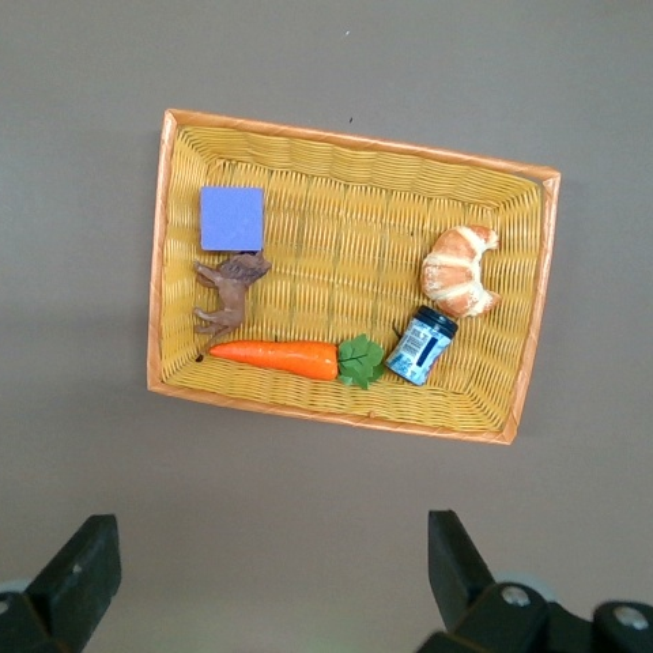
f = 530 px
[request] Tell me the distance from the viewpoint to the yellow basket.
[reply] 54.5cm.
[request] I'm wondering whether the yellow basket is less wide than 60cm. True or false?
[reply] True.
